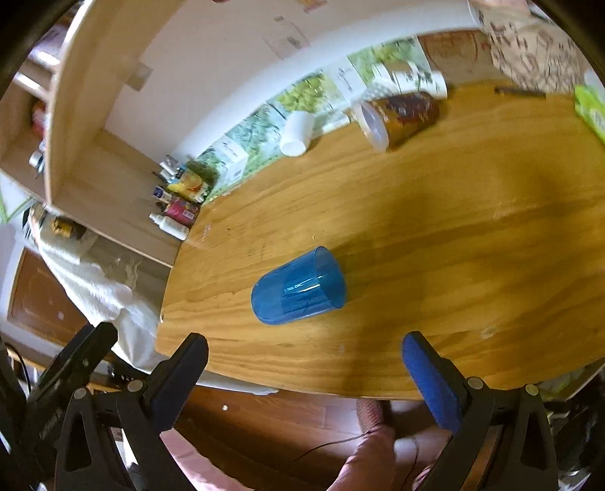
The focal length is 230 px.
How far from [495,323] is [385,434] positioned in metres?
0.72

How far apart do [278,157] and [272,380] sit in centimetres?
45.0

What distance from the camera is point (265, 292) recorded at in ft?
0.86

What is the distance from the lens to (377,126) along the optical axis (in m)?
0.28

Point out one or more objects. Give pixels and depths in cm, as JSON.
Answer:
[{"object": "translucent blue plastic cup", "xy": [299, 287], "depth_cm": 23.8}, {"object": "wooden desk", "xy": [454, 234], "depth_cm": 21.6}]

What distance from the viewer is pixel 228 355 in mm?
345

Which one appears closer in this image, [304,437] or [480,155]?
[480,155]

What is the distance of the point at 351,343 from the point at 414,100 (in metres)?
0.33

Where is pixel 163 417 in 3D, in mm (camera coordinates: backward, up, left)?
(-60, -55, 52)

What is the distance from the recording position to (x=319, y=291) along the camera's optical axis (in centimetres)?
22.8

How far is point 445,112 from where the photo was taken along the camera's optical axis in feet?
0.89

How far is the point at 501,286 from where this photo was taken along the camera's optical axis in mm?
167

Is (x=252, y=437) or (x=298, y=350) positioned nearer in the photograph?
(x=298, y=350)

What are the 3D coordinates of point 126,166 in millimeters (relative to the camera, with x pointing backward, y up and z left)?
(-508, 304, 546)

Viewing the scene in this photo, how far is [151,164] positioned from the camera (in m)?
0.58

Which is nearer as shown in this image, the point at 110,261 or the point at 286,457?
the point at 110,261

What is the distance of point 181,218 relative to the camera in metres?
0.62

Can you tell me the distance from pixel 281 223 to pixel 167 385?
0.34 m
